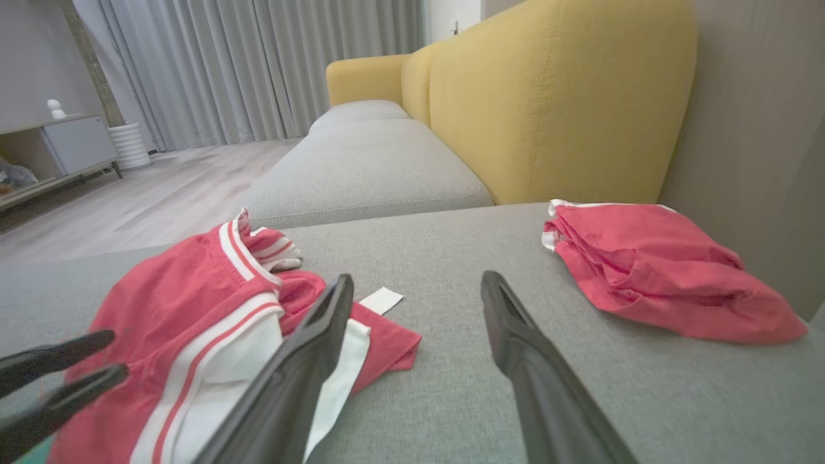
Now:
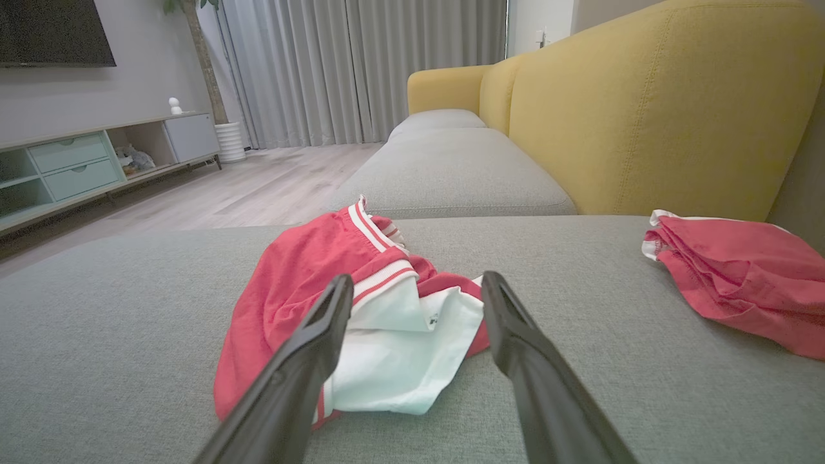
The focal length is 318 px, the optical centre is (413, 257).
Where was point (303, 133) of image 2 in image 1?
[217, 131]
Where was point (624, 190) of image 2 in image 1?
[532, 177]
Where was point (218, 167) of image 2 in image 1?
[117, 176]
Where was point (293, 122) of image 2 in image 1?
[204, 119]
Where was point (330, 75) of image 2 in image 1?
[240, 66]
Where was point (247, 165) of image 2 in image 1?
[152, 171]
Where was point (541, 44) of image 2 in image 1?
[455, 32]
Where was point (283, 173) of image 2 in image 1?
[195, 176]
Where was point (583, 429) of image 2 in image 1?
on the gripper
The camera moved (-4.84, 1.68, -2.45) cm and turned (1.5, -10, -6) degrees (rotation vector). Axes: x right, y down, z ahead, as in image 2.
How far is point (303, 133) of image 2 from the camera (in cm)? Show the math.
Match in image 1: (217, 131)
Lens distortion: small
With the camera's turn undone = (217, 131) rotated by (-1.5, 10, 6) degrees = (300, 135)
Parallax in x = 300 - 303 = -3 px, too small to triangulate
Depth by eye ~ 367.0 cm
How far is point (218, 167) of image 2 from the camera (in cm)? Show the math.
Match in image 1: (117, 176)
Lens distortion: too large to triangulate
Depth by eye ~ 289.6 cm
